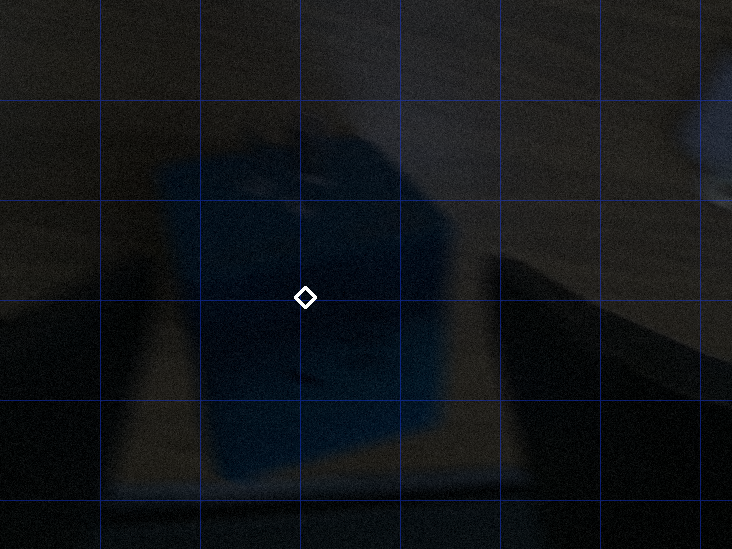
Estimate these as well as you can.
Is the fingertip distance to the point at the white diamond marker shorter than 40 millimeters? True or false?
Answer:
True.
